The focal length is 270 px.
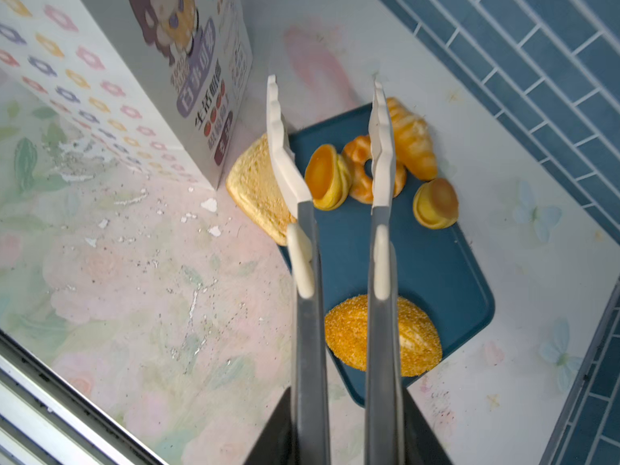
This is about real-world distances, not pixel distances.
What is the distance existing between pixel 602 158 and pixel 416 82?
0.338m

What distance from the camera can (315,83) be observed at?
0.449 m

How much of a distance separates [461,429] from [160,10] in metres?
0.557

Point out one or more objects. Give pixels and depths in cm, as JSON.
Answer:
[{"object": "tray", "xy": [442, 275], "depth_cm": 40.9}]

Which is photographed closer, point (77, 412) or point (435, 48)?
point (77, 412)

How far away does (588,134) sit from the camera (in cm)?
40.4

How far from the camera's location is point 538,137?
46.4cm

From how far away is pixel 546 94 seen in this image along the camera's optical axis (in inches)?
16.23

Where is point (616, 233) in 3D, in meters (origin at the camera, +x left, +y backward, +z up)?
(-0.611, -0.471, -0.001)

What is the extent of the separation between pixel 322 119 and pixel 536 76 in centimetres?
35.1

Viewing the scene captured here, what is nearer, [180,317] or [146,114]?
[146,114]

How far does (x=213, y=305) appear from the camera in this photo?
373mm

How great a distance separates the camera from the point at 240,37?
0.368 m

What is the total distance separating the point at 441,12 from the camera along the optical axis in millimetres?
449

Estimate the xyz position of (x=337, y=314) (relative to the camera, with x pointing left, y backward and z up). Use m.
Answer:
(-0.038, -0.352, -0.102)

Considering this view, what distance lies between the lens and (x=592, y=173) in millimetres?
436

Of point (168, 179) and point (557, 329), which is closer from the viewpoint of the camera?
point (168, 179)

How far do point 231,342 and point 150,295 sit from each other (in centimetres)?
11.5
